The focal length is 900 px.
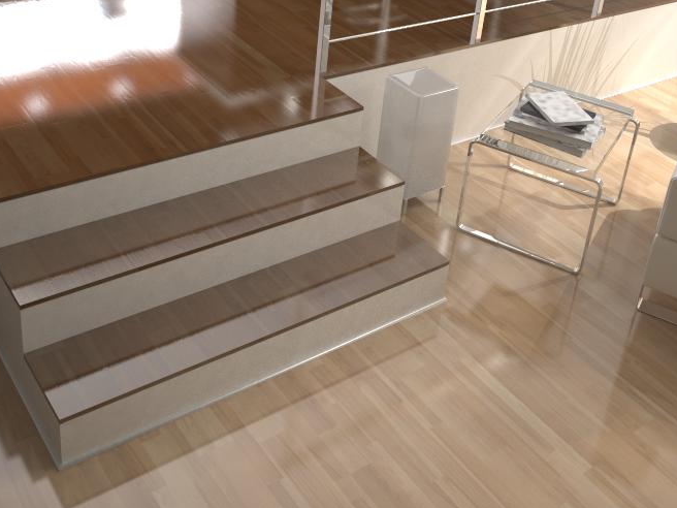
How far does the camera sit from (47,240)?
2517mm

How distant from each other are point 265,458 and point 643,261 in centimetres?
155

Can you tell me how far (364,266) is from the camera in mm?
2782

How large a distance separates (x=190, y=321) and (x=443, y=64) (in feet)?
5.00

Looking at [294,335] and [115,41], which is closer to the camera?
[294,335]

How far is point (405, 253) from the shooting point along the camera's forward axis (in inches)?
112

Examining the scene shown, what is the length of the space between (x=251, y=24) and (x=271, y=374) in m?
1.49

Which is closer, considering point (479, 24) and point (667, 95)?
point (479, 24)

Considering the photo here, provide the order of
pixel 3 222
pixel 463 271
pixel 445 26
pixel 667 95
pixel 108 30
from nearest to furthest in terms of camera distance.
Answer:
pixel 3 222 < pixel 463 271 < pixel 108 30 < pixel 445 26 < pixel 667 95

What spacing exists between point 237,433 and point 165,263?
1.55 ft

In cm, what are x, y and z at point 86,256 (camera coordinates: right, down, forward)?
(-66, 0, 247)

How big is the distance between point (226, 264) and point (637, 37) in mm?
2534

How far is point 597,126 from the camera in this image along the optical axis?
3.00 m

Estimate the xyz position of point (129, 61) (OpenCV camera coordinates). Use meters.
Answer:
(-0.72, -0.66, 3.10)

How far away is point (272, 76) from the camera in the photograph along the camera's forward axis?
3.10 metres

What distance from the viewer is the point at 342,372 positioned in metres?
2.64

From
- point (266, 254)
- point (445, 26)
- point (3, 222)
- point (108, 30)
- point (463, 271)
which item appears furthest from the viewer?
point (445, 26)

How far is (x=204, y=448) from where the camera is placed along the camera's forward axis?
2.40 m

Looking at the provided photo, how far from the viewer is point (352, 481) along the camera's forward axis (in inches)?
92.5

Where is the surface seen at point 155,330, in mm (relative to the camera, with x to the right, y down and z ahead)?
(-478, 192, 2492)

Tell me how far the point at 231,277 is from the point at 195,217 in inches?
7.9

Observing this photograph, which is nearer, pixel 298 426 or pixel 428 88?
pixel 298 426

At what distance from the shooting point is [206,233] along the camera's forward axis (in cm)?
259
